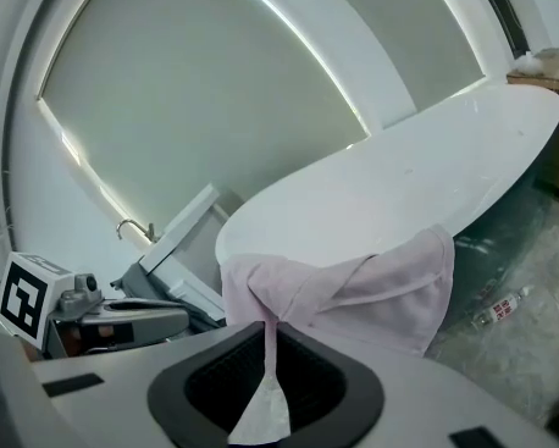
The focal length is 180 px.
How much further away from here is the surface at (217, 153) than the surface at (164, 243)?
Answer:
Around 48.2 centimeters, I think.
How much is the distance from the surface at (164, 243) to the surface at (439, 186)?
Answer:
It comes to 114.8 centimeters.
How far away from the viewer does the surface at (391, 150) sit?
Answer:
About 71.9 centimeters.
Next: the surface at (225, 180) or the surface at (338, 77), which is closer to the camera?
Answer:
The surface at (338, 77), it seems.
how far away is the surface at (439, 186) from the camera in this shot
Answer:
Approximately 72.4 centimeters.
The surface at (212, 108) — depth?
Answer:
Estimated at 85.6 centimeters.
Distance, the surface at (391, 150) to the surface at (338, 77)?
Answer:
Straight line: 43.2 centimeters.
